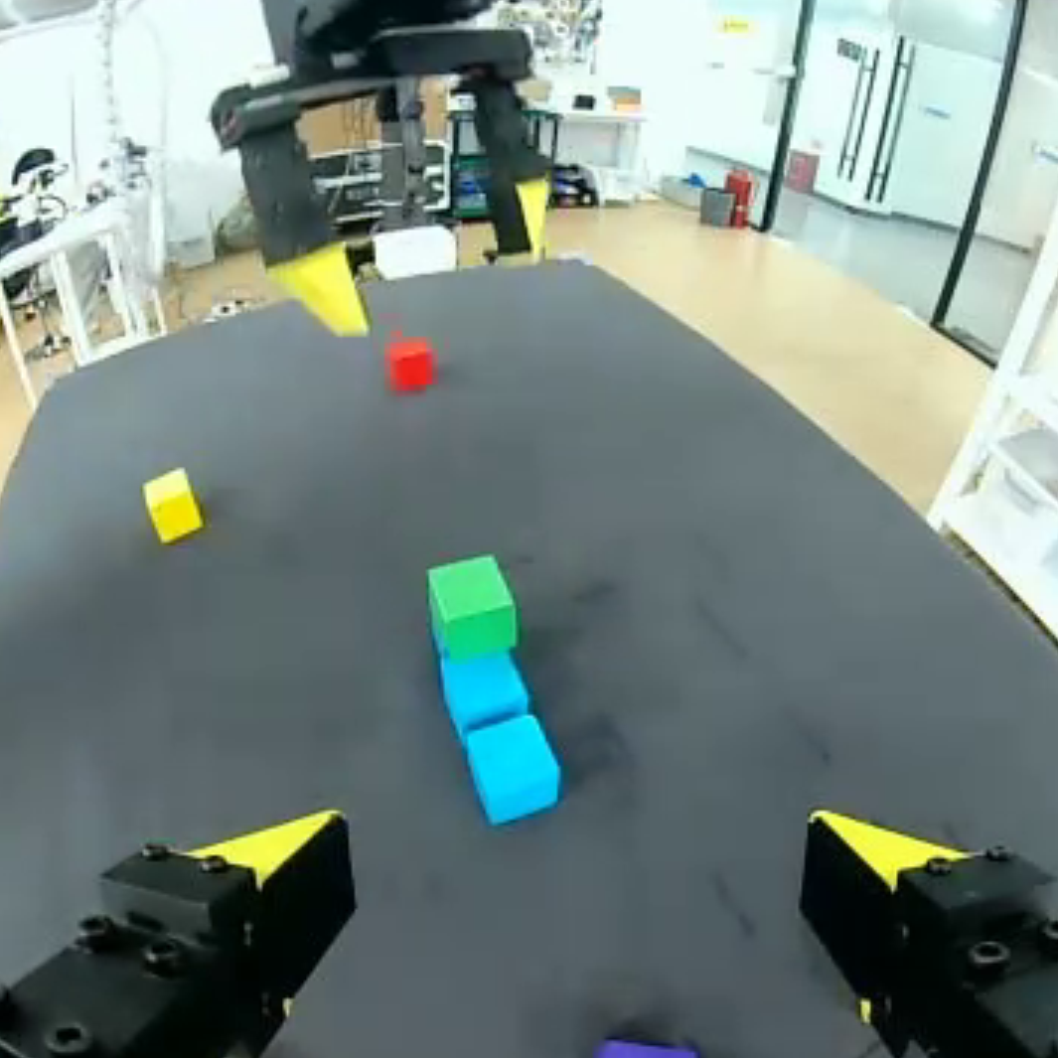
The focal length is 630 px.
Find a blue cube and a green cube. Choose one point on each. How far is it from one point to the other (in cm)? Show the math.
Blue cube: pixel (511, 758), depth ≈ 23.9 cm
Green cube: pixel (472, 606), depth ≈ 25.2 cm
Difference in the image plane ≈ 6.1 cm
Depth difference = 25.2 − 23.9 = 1.3 cm
Distance = √(difference in the image plane² + depth difference²) = √(6.1² + 1.3²) = 6.2 cm
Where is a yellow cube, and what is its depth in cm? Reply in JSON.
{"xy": [168, 496], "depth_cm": 32.1}
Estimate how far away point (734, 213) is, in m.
3.593
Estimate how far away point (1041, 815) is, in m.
0.267
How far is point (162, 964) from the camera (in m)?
0.051
